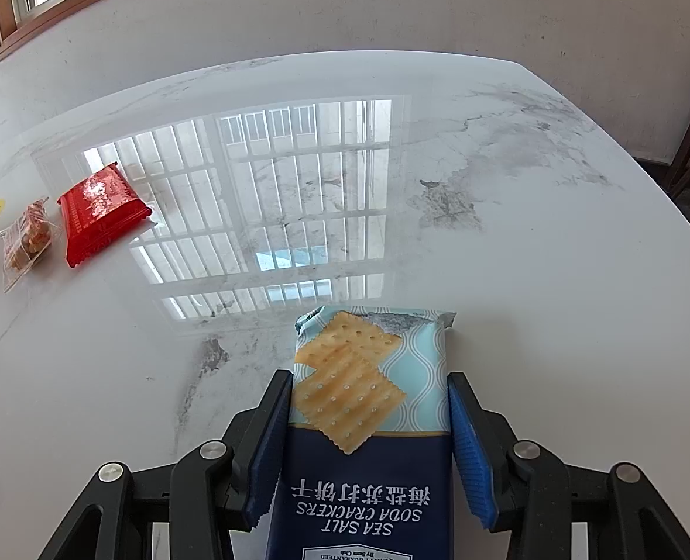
Q: Please tell me the depth of the table @ (488, 244) as seen from the camera. A rough figure will do. Tell me briefly.
A: The table @ (488, 244) lies at roughly 173 millimeters from the camera.
Q: Has the spot at (472, 192) got more than 95 millimeters of space between it and the camera? True or false?
A: true
Q: Along the viewing direction, how far away is the cracker pack @ (363, 472)? A rough figure will do. Use a full sentence.
A: The range from the camera to the cracker pack @ (363, 472) is 85 millimeters.
Q: Tell me the distance between the camera and the spot at (241, 386). A rough figure will do. Use a full sentence.
A: The z-distance from the camera to the spot at (241, 386) is 129 millimeters.
